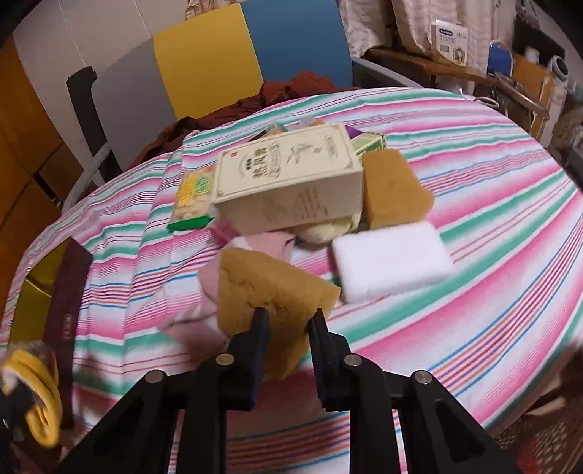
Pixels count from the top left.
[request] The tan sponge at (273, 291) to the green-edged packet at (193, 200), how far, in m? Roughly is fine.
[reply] Just about 0.18 metres.
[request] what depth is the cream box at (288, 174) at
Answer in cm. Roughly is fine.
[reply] Looks like 14 centimetres.
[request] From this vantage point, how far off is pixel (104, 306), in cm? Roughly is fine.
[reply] 20 centimetres from the camera.
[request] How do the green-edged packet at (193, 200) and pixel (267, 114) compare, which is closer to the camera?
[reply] The green-edged packet at (193, 200), it seems.
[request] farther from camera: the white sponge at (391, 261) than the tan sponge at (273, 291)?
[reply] Yes.
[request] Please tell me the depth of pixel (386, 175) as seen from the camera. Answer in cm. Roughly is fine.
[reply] About 19 centimetres from the camera.
